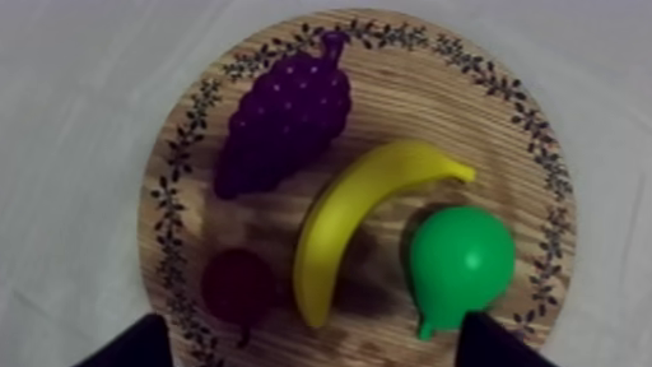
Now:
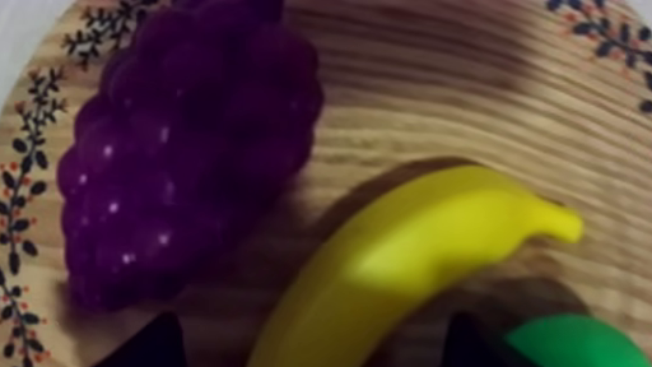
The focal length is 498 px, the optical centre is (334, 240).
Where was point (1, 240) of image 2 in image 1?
[170, 163]
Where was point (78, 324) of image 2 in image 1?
[208, 211]
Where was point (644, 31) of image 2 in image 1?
[516, 81]
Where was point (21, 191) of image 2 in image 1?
[187, 138]
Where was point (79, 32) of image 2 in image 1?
[232, 64]
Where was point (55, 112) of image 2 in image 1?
[214, 101]
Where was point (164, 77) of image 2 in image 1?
[289, 84]
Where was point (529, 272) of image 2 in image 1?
[449, 200]
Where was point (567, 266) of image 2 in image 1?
[471, 200]
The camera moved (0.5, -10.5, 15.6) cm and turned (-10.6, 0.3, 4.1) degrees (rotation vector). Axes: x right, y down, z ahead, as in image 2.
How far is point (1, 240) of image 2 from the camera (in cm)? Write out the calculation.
Same point in image 1: (170, 163)
Lens distortion: too large to triangulate
Estimated depth ≈ 15.6 cm
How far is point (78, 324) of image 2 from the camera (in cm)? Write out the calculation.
Same point in image 1: (208, 211)
Lens distortion: too large to triangulate
Estimated depth ≈ 16.4 cm
